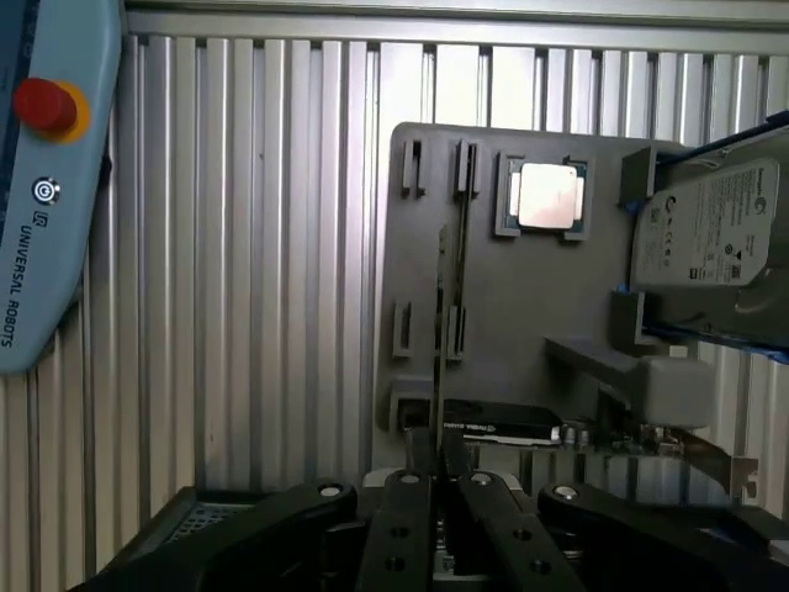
Query: Judging by the image, how wide do you think the square silver processor chip at pixel column 546, row 191 is?
Result: 4.8 cm
Query: i need the depth for the grey parts tray at pixel column 530, row 284
Result: 33.7 cm
